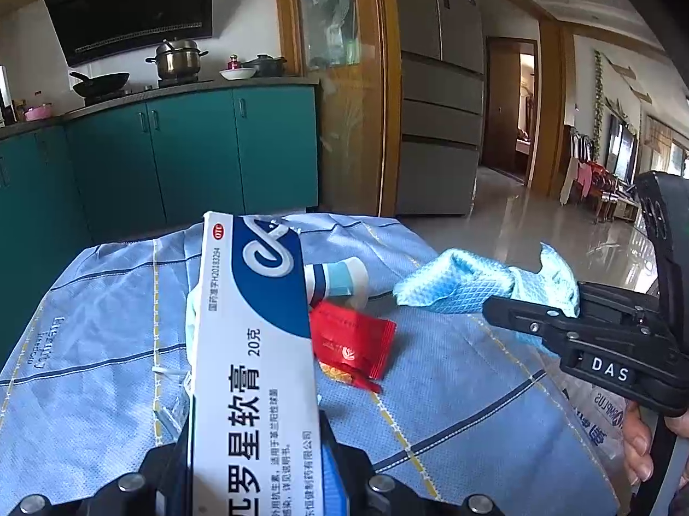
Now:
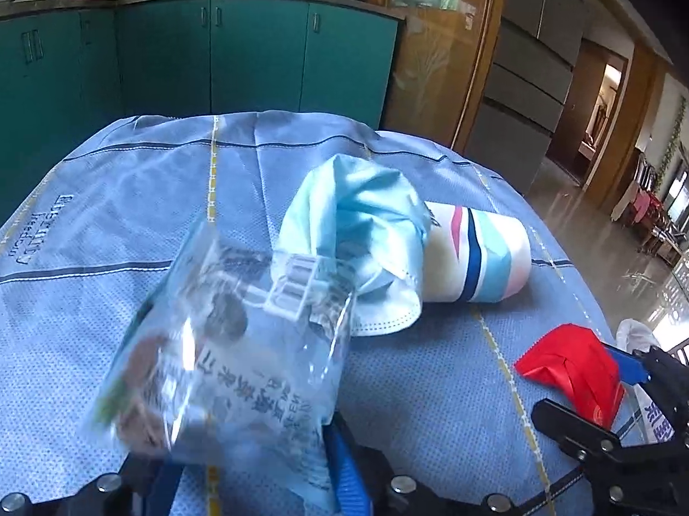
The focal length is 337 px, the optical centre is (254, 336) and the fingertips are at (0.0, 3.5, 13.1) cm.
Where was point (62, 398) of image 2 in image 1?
[80, 440]
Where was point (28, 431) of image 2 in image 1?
[61, 461]
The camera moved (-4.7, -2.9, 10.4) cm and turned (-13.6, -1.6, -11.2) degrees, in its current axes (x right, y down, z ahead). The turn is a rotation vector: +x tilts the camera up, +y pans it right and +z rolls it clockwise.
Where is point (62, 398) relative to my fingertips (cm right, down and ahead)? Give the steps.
Match in image 1: (80, 440)
Lens distortion: too large to triangulate
Estimated depth ≈ 12.8 cm
Right of the camera ≈ -8.4 cm
Down from the camera ≈ 2.7 cm
From the fingertips = (right, down, depth) - fingertips = (-8.4, 2.7, 12.8) - (0.0, 3.5, 13.1) = (-8.4, -0.8, -0.3) cm
Between the fingers? no
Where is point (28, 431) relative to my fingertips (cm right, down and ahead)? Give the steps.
Match in image 1: (61, 461)
Lens distortion: too large to triangulate
Estimated depth ≈ 11.7 cm
Right of the camera ≈ -9.8 cm
Down from the camera ≈ 4.1 cm
From the fingertips = (right, down, depth) - fingertips = (-9.8, 4.1, 11.7) - (0.0, 3.5, 13.1) = (-9.8, 0.6, -1.4) cm
Between the fingers? no
